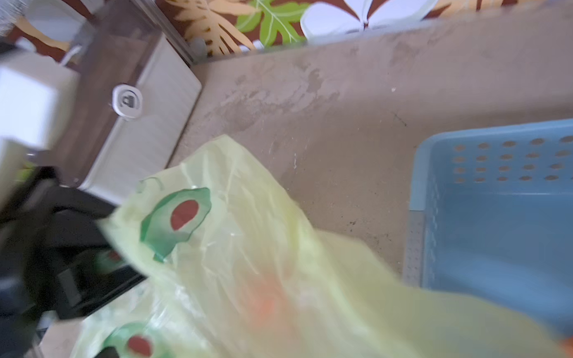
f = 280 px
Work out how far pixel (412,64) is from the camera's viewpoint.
40.7cm

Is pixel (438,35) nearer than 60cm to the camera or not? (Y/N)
Y

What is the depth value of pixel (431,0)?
43.9cm

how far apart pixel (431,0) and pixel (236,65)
35.5cm

